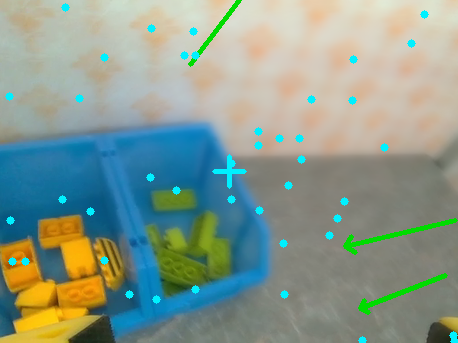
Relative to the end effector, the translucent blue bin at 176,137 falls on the left.
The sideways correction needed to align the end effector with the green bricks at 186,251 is 116 mm to the left.
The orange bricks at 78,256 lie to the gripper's left.
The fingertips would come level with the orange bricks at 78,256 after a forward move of 282 mm.
